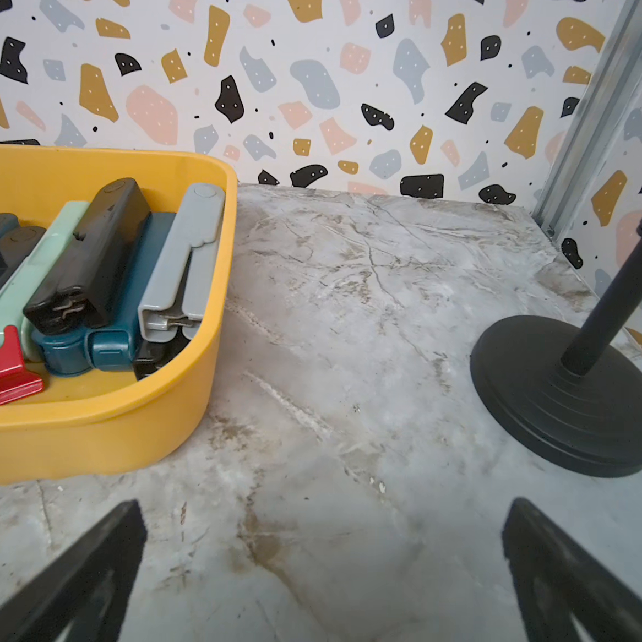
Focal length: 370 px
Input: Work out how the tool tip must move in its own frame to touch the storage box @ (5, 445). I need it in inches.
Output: You'd move 5.1 in left, 0.9 in down and 1.8 in forward.
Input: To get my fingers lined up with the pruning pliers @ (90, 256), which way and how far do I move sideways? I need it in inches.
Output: Approximately 5.6 in left.
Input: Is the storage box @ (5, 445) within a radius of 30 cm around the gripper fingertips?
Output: yes
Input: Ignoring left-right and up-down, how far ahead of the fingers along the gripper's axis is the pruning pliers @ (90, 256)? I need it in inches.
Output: Approx. 5.8 in.
